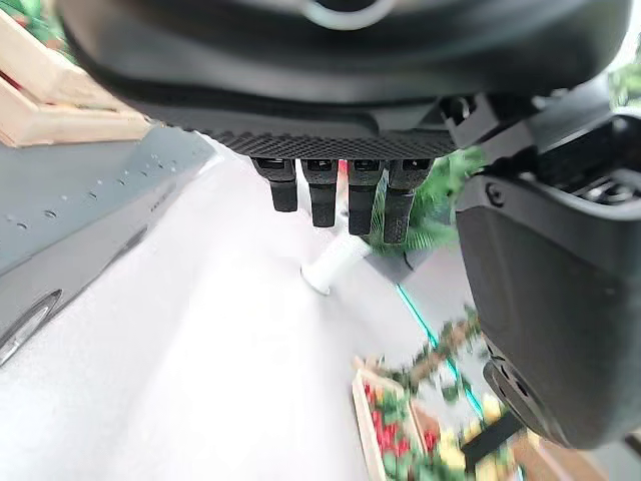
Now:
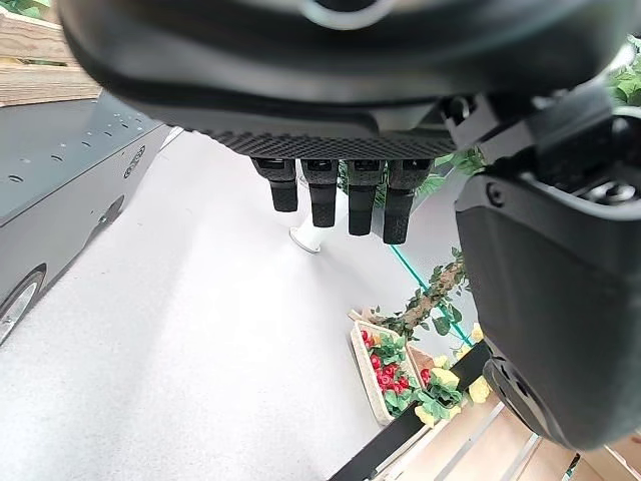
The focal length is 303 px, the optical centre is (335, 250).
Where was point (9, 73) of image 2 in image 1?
[62, 115]
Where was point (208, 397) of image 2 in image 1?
[197, 442]
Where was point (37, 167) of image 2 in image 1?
[72, 203]
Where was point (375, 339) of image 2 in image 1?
[377, 393]
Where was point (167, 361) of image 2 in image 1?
[161, 398]
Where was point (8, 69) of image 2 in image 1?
[62, 112]
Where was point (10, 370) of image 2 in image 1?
[6, 392]
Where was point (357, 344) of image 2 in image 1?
[357, 396]
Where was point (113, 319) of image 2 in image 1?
[116, 347]
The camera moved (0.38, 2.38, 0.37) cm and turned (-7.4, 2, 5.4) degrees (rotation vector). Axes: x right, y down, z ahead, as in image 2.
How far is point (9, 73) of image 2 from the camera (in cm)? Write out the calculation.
Match in image 1: (62, 115)
Lens distortion: too large to triangulate
Depth by eye ≈ 35.0 cm
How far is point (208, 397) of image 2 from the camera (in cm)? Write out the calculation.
Match in image 1: (197, 442)
Lens distortion: small
With the camera's turn undone = (197, 442) rotated by (7.4, -2, -5.4) degrees = (210, 405)
Disparity in y = 405 - 397 = 8 px, too small to triangulate
Depth by eye ≈ 75.9 cm
